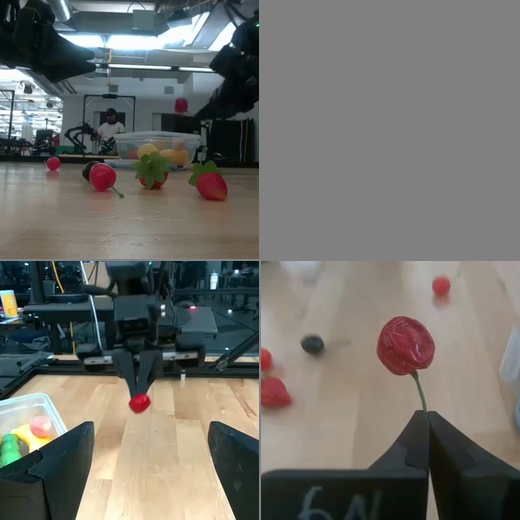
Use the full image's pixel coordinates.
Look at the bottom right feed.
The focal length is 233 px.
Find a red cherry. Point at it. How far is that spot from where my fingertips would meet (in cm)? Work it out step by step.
Where the fingertips would meet: at (425, 428), depth ≈ 10.9 cm
Red cherry: at (405, 346), depth ≈ 10.1 cm
Forward = object depth − fingertip depth = 10.1 − 10.9 = -0.8 cm
Right of the fingertips ≈ -0.9 cm
Down from the fingertips ≈ -3.7 cm
Straight-line distance = √(forward² + right² + down²) = √((-0.8)² + (-0.9)² + (-3.7)²) = 3.9 cm
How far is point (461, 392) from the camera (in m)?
0.23
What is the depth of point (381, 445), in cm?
20.4
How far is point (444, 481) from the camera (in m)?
0.07
